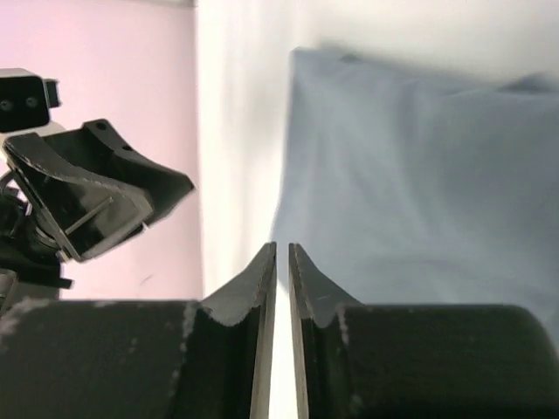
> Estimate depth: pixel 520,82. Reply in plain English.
17.6 centimetres or so.
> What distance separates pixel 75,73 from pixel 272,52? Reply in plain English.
Just about 42.5 centimetres.
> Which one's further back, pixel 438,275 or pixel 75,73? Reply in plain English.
Probably pixel 75,73.
